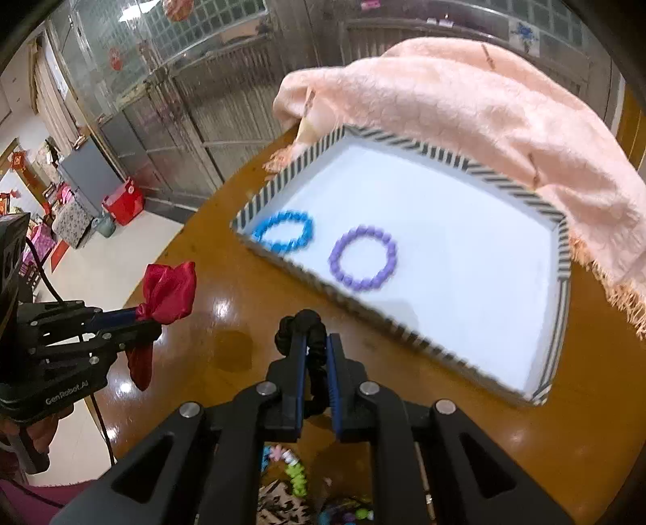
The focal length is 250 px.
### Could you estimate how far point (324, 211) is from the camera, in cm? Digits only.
27.4

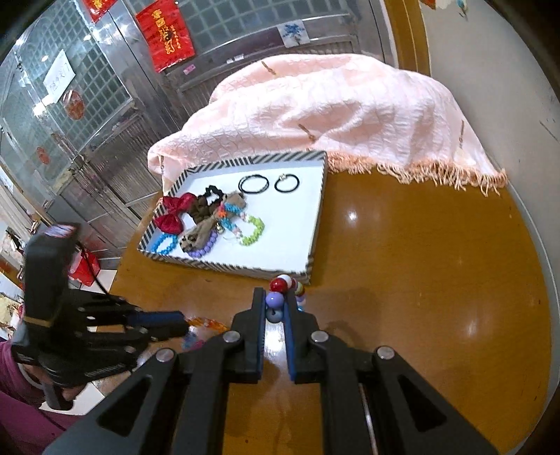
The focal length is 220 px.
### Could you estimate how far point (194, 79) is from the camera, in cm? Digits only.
55.4

